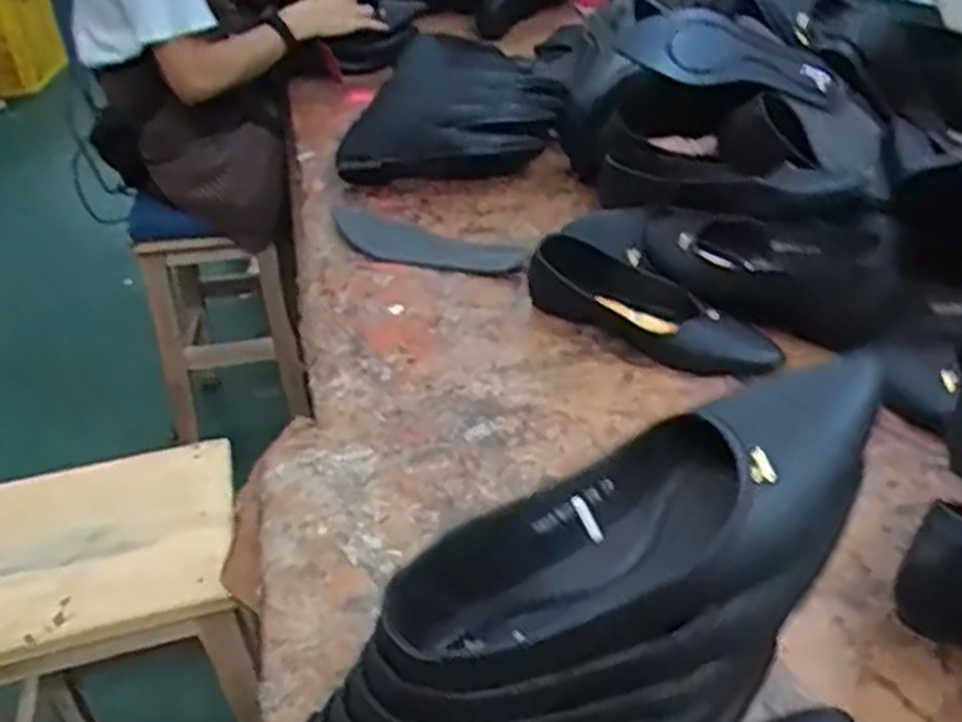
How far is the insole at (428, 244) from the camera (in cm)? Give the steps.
Opposite edges: (332, 218), (527, 263)
Actual span ≈ 23.1 cm
Apparent span = √((527 − 332)² + (263 − 218)²) = 200 px
Focal length ≈ 890 px
Distance = focal length × actual span / apparent span = 890 × 23.1 / 200 = 102.8 cm
